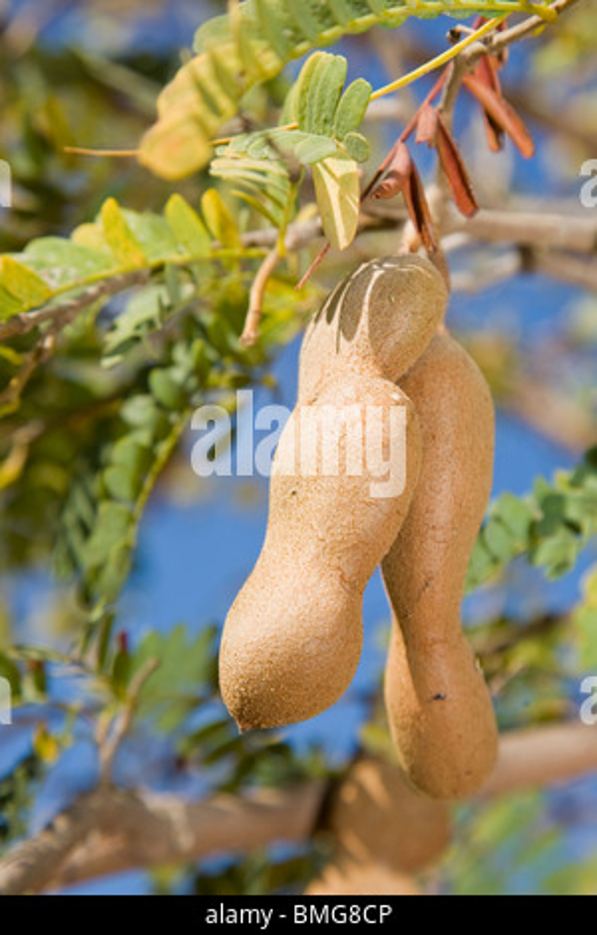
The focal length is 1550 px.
Using depth, how far is the thin twig at pixel [124, 721] from the yellowing leaf at pixel [339, 199]? Roughly is fine. Answer: 18 cm
Using depth, how far is the spot at [164, 683] from the brown tamarind pod at pixel [333, 504]? Roughly is fine. Answer: 17 cm
Using depth, how far is the spot at [227, 376] from the dried seed pod at pixel [438, 577]? Roughly is fine. Answer: 14 cm
Using depth, how far is the spot at [2, 275] from the spot at [498, 552]? Roughly is fine. Answer: 14 cm
What's the z-distance of the brown tamarind pod at pixel [333, 504] from the camera? Roughly is fine. Answer: 27 cm
Is the separation between the spot at [227, 376] and the camera under 30 cm? Reply YES or NO. Answer: NO
How far is the dried seed pod at pixel [438, 577] from me, looking through this camera? Roughly is fine. Answer: 29 cm
